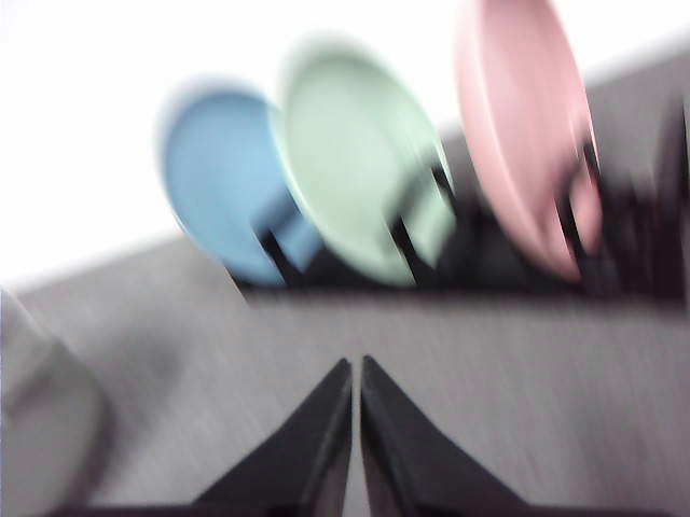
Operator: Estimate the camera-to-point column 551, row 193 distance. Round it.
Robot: 37 cm
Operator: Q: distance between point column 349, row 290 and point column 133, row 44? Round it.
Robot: 52 cm
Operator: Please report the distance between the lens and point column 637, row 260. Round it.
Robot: 33 cm
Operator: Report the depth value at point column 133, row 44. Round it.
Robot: 69 cm
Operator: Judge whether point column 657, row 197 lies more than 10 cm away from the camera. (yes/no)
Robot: Yes
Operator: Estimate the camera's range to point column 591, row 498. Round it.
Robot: 23 cm
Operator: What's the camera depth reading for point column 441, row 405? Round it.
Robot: 31 cm
